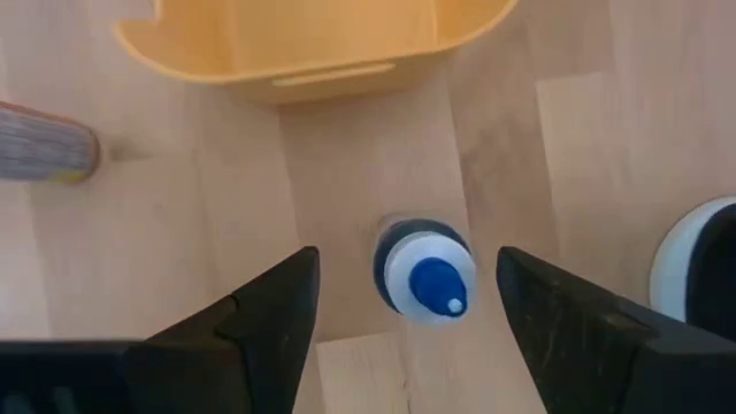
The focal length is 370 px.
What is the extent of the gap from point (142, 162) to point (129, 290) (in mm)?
69

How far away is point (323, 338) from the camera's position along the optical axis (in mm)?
202

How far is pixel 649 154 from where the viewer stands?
20.5cm

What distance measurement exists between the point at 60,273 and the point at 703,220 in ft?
1.13

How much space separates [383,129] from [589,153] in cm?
11.4

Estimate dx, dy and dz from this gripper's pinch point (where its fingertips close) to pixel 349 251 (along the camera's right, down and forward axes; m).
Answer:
(-0.021, 0.005, 0.093)

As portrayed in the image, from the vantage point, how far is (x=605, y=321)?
0.215 feet

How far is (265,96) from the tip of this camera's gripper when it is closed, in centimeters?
10.3

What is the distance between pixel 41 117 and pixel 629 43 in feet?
0.99

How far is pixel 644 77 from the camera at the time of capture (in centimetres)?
20.5

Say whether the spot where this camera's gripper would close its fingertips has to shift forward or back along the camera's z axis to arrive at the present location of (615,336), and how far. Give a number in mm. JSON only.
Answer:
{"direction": "back", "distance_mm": 47}

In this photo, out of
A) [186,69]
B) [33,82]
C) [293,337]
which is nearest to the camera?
[293,337]

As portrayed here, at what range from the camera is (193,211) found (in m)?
0.20

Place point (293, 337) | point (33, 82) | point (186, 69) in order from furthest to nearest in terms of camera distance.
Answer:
1. point (33, 82)
2. point (186, 69)
3. point (293, 337)

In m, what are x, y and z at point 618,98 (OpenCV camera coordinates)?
(0.137, -0.060, 0.204)

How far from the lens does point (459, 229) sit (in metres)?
0.20

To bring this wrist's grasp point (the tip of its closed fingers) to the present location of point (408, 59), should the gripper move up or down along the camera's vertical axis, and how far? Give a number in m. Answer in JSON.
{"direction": "up", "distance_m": 0.070}

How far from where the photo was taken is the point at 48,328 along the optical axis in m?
0.20

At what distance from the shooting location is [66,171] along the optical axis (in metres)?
0.19

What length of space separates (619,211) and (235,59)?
8.79 inches

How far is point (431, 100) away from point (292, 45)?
8.0 cm

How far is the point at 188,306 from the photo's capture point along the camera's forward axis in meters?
0.20

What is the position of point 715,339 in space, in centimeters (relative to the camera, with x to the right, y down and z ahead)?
(5.8, 2.2, 6.2)

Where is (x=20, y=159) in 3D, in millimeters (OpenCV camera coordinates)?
(-148, -21, 158)

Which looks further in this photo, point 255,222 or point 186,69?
point 255,222

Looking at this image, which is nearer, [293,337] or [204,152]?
[293,337]
